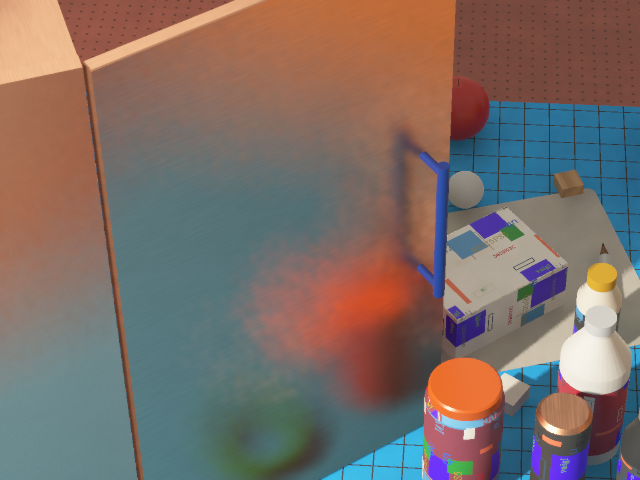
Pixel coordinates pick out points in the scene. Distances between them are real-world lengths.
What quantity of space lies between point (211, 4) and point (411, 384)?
5.822 feet

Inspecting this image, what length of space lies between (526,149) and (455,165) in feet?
0.293

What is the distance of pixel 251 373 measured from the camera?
5.674 feet

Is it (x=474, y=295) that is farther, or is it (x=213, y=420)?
(x=474, y=295)

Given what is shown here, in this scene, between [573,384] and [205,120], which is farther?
[573,384]

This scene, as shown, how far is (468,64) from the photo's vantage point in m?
3.400

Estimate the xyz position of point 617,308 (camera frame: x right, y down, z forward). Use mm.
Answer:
(306, 71, 1959)

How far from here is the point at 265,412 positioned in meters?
1.778

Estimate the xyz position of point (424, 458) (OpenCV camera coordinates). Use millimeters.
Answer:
(102, 214, 1863)

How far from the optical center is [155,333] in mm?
1619

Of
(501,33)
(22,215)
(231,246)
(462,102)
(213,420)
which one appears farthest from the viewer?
(501,33)

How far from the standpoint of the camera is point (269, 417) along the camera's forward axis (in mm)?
1786

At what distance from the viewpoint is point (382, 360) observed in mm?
1835

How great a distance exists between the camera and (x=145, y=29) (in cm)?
348.9

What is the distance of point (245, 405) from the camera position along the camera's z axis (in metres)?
1.753

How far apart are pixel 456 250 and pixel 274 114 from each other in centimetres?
54.3

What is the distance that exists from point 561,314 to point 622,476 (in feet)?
0.929
